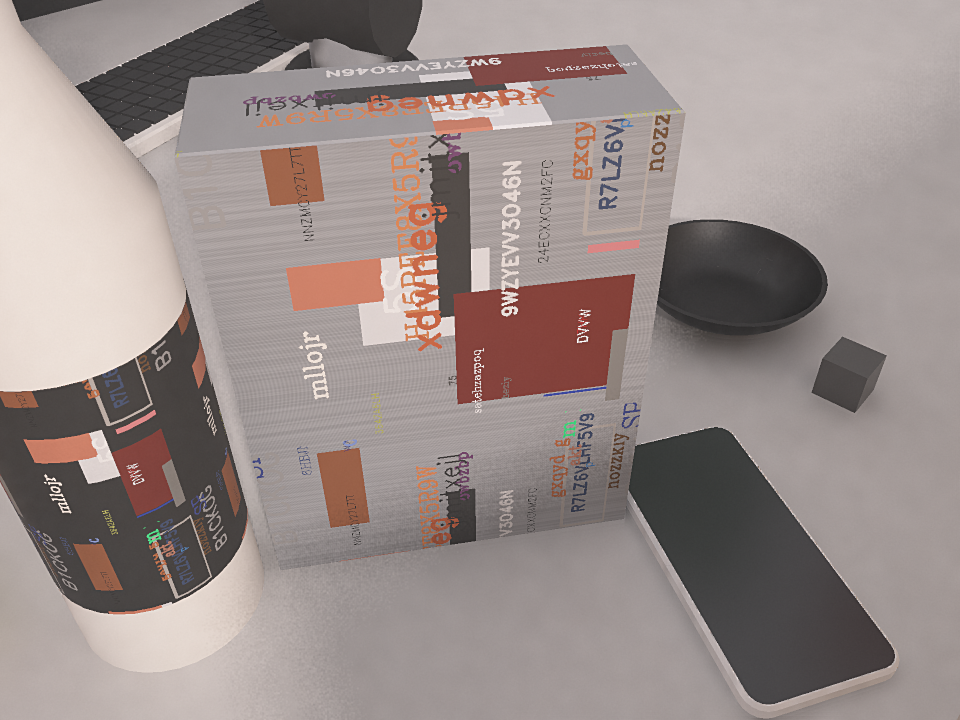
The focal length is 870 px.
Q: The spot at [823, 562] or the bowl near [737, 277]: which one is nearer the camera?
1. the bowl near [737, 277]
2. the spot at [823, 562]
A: 2.
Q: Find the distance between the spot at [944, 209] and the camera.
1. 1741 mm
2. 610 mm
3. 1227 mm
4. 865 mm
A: 2.
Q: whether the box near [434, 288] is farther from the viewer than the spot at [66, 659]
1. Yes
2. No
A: 2.
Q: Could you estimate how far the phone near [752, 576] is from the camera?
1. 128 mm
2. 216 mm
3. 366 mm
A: 3.
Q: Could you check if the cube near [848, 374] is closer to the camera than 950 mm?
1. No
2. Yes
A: 2.
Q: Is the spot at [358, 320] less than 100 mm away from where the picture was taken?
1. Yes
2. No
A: 2.
